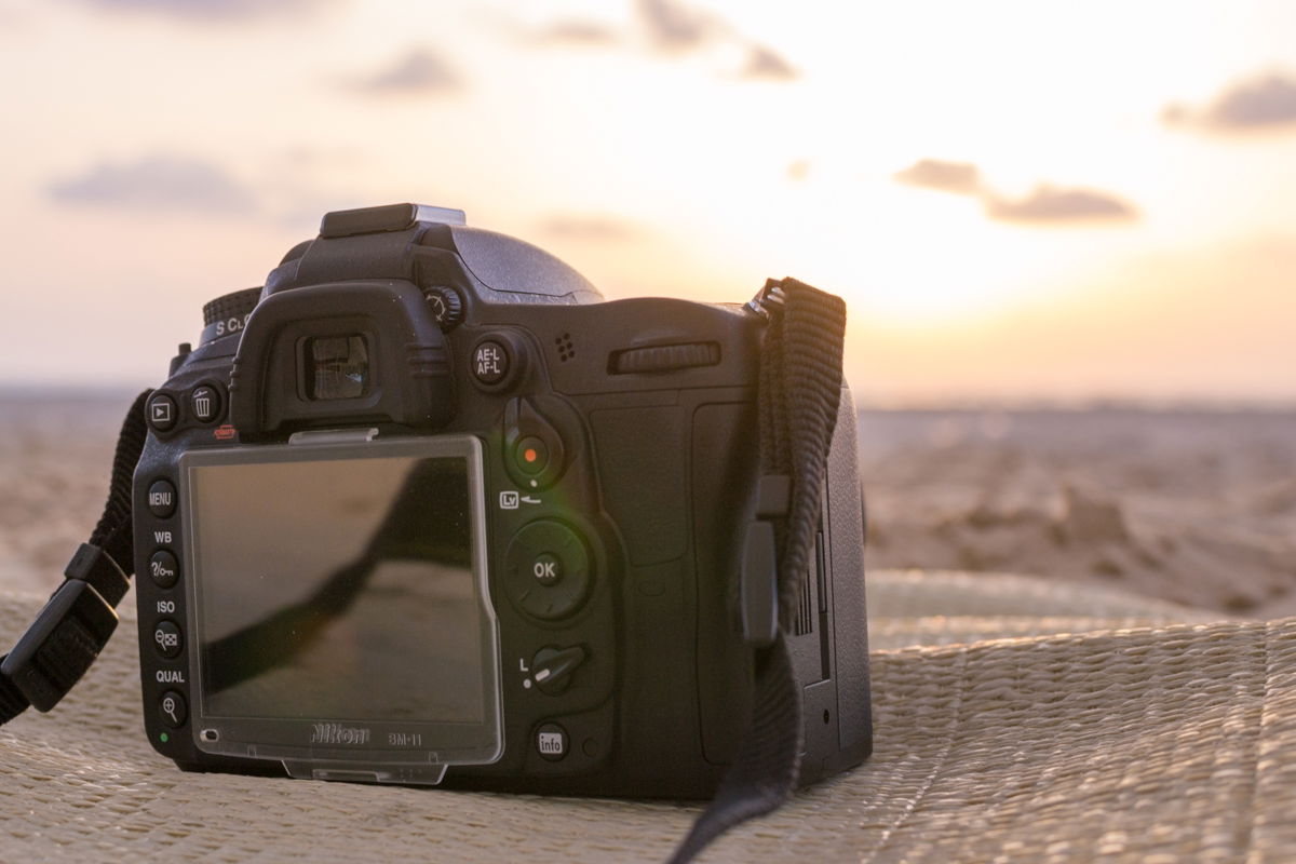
Q1. Let me know the depth of the camera lcd screen. No need to be exact. Say it as you would aloud.
A1. Three hundred eighty-five millimetres.

Q2. Looking at the camera lcd screen, how wide is it? No need to be exact. Say it as you would aloud.
A2. Fifty-six millimetres.

Q3. Measure the width of the dslr camera from the image. No need to be exact. Say it as you would aloud.
A3. One hundred thirty-four millimetres.

Q4. Estimate how far from the lens the dslr camera is. No need to be exact. Say it as you would aloud.
A4. Three hundred seventy-six millimetres.

